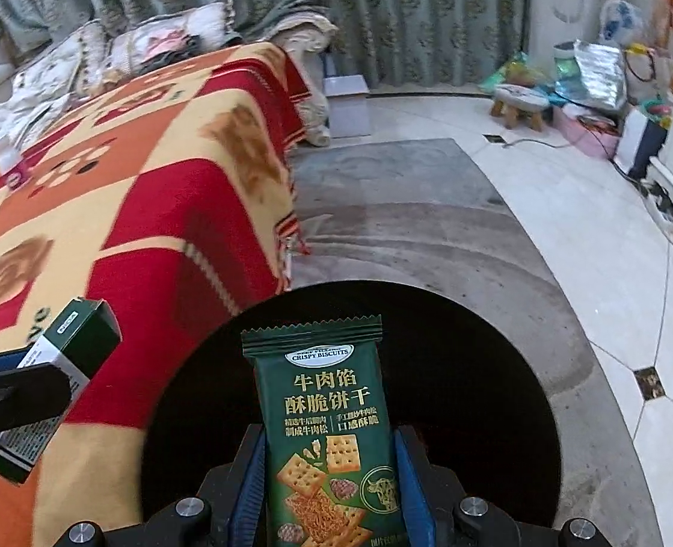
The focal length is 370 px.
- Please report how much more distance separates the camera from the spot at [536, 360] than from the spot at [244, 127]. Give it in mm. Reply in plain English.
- The spot at [536, 360] is 210 millimetres farther back.
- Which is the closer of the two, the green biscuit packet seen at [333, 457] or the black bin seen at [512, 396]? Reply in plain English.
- Going with the green biscuit packet.
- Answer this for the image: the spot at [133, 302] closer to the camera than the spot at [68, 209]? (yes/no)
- yes
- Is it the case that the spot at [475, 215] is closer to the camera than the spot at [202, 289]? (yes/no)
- no
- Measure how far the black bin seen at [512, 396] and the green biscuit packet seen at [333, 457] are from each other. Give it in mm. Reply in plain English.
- I'd say 116 millimetres.
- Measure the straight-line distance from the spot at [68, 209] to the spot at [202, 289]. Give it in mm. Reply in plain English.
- They're about 224 millimetres apart.
